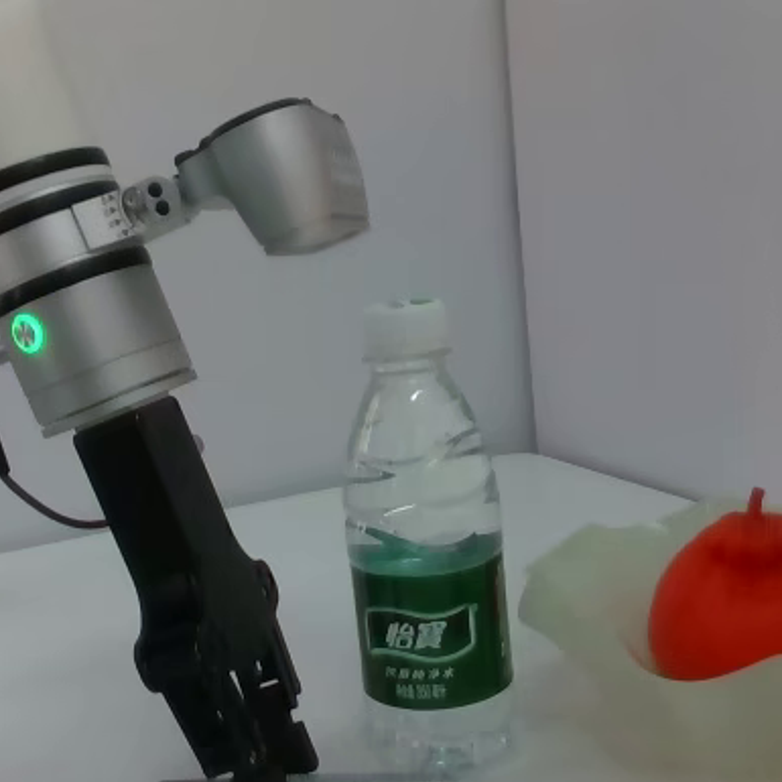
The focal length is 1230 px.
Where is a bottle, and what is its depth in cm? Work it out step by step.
Position in the image: (423, 516)
Opposite edges: (349, 541), (501, 530)
Size in the image = √((501 − 349)² + (541 − 530)²) = 152 px
True size ≈ 5.7 cm
Depth = focal length × true size ÷ size in the image = 1230 × 5.7 ÷ 152 = 46.1 cm
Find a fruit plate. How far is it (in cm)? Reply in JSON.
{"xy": [780, 722], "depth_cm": 40.7}
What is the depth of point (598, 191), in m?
0.849
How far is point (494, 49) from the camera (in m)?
0.923
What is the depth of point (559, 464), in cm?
95.3
